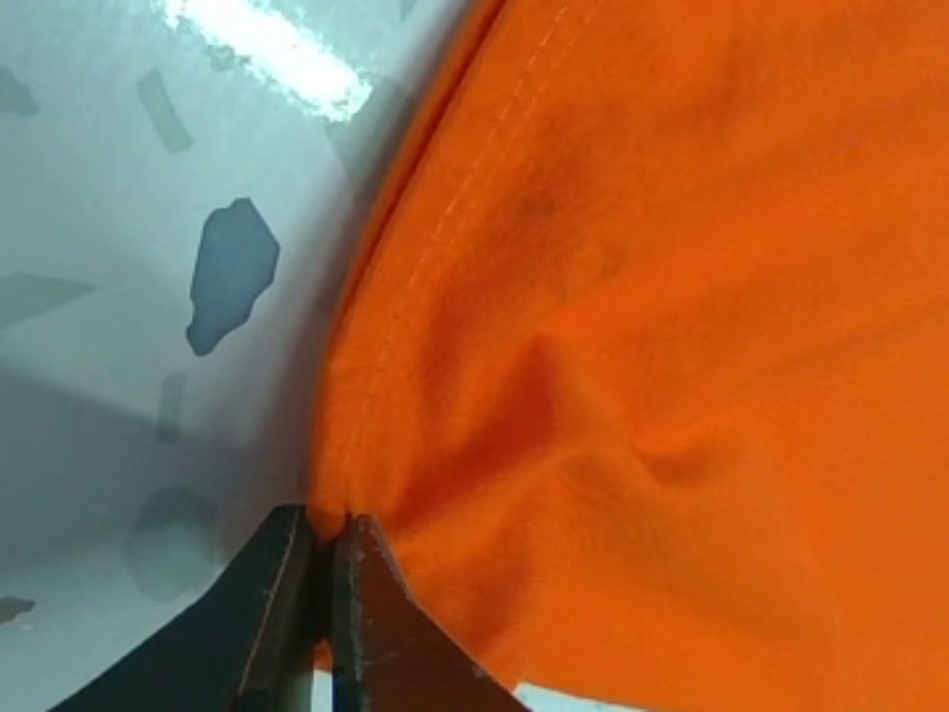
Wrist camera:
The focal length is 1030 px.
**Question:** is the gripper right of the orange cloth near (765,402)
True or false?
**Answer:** False

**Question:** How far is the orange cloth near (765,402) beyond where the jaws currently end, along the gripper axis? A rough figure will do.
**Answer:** 5cm

